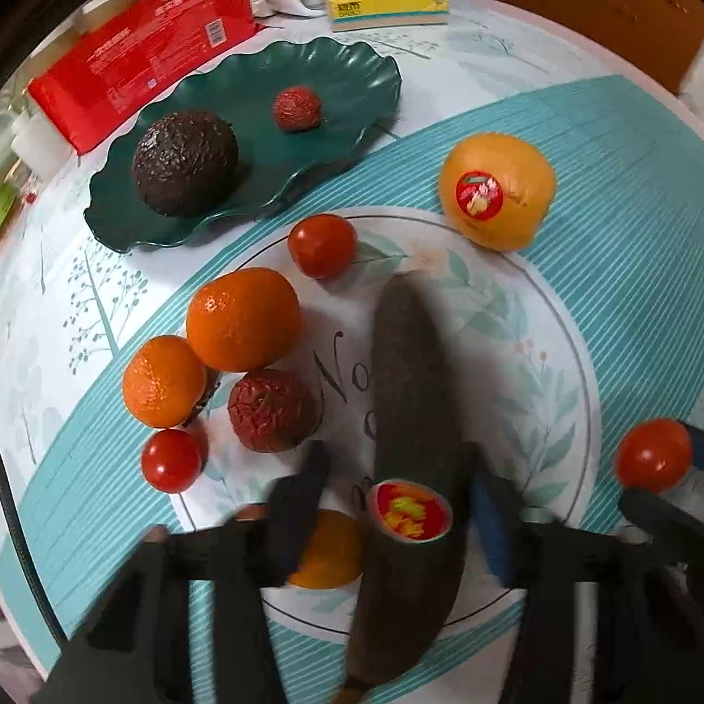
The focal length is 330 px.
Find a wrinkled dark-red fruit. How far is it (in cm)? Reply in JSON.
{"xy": [271, 410], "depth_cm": 10.8}
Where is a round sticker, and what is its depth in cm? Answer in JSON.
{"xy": [409, 510], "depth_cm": 9.4}
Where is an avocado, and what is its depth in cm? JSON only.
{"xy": [186, 163], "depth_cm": 11.4}
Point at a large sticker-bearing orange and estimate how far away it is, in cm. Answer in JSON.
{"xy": [497, 191], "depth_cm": 10.9}
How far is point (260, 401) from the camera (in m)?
0.107
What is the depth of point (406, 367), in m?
0.101
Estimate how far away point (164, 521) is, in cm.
12.1
